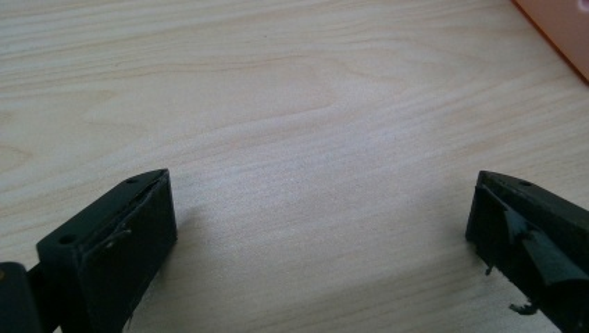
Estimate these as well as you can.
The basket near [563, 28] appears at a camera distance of 11.0 cm.
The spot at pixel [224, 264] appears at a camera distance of 8.7 cm.
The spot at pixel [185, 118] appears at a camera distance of 11.1 cm.
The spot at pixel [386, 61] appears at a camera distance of 11.8 cm.
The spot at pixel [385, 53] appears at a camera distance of 12.0 cm.
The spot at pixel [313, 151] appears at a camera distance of 10.2 cm.
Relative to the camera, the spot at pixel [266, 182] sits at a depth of 9.8 cm.
